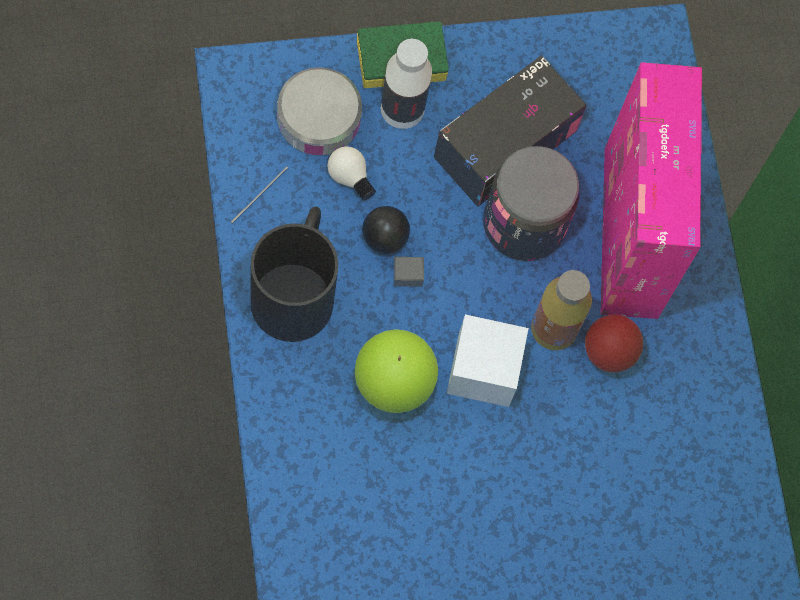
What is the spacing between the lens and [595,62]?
2.16 m

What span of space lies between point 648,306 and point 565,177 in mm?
155

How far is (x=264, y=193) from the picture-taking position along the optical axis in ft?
6.84

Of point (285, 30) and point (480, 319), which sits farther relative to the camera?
point (285, 30)

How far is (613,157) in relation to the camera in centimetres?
206.0

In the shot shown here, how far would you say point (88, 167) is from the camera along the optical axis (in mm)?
2856

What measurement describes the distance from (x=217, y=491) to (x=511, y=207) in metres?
0.88

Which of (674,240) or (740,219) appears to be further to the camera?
(740,219)

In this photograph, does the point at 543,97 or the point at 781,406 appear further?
the point at 781,406

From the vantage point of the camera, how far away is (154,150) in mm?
2871

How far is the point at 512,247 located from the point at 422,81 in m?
0.19

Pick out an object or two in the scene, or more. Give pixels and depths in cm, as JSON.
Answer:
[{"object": "jar", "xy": [531, 203], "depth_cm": 198.5}, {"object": "ball", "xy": [614, 343], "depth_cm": 200.0}]

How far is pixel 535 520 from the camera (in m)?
1.99

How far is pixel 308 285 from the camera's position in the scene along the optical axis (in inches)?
80.76

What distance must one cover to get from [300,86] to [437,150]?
0.15m

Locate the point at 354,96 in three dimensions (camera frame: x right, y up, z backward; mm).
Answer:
(-46, 205, -2088)

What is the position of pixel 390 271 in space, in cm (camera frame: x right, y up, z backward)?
(-0.9, 2.8, -206.7)

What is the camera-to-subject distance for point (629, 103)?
6.505 feet
